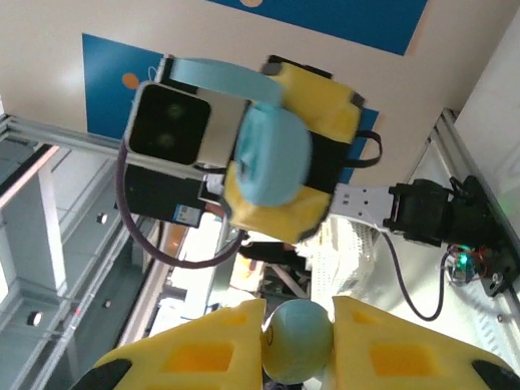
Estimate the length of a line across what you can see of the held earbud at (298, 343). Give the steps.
Actual span ≈ 1.7 cm
Endpoints: (298, 299), (298, 383)
Span in pixels = 383 - 299 = 84 px
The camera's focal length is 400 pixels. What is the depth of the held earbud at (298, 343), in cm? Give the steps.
Depth = focal length × actual span / span in pixels = 400 × 1.7 / 84 = 8.1 cm
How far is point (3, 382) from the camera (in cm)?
367.1
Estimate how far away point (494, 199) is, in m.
0.58
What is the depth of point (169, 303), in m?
3.45
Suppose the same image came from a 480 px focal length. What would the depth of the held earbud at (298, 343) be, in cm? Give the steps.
Depth = focal length × actual span / span in pixels = 480 × 1.7 / 84 = 9.7 cm
